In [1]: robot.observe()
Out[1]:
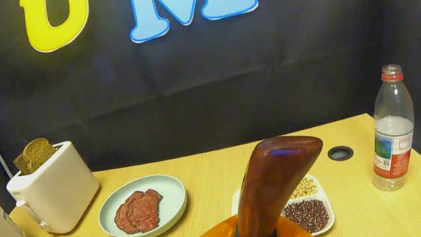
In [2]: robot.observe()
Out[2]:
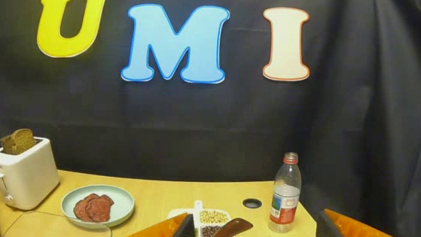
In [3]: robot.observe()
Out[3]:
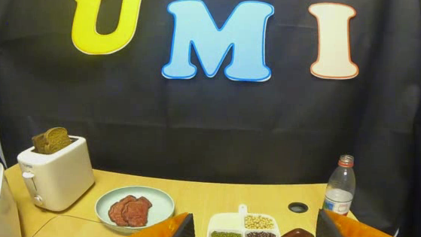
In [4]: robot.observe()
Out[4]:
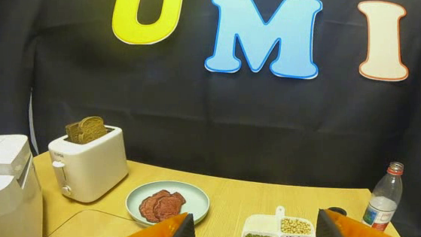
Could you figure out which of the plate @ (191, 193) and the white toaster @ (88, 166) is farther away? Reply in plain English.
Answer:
The plate is further.
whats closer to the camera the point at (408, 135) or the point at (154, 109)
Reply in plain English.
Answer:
Closer: the point at (408, 135)
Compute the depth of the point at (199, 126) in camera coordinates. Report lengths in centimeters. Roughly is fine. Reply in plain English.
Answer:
Maybe 80 cm.
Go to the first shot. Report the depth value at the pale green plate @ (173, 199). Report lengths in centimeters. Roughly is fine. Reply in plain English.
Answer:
About 47 cm.
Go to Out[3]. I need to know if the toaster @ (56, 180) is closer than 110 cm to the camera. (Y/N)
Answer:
Y.
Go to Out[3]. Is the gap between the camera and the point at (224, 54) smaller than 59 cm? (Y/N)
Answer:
N.
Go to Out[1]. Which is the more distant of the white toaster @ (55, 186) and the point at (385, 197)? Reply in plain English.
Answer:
Farther: the white toaster @ (55, 186)
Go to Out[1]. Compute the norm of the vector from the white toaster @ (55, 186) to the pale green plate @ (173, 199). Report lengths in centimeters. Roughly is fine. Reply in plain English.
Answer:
approx 27 cm
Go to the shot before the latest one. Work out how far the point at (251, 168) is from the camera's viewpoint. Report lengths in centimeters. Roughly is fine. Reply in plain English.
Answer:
Depth: 78 cm.
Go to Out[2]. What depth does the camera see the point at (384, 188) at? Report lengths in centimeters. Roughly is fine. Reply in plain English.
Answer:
57 cm.
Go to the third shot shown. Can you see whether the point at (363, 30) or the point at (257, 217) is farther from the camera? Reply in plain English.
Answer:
That's the point at (363, 30).
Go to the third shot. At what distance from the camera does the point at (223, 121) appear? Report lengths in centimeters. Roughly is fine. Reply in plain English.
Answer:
The point at (223, 121) sits about 77 cm away.
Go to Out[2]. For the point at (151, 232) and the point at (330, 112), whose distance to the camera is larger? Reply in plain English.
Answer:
I'd go with the point at (330, 112).
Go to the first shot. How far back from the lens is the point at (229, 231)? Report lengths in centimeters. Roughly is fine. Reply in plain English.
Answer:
Close to 12 cm.
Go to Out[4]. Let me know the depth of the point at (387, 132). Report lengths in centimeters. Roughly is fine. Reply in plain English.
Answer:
Depth: 61 cm.
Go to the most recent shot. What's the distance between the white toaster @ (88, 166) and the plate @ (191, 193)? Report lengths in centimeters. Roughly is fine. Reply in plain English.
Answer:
That's roughly 28 cm.
